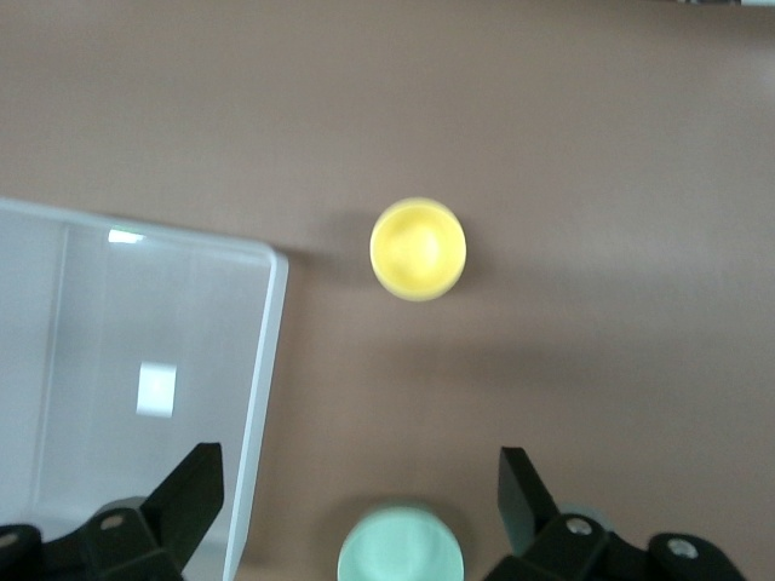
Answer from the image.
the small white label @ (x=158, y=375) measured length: 5.3 centimeters
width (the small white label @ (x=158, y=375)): 3.5 centimeters
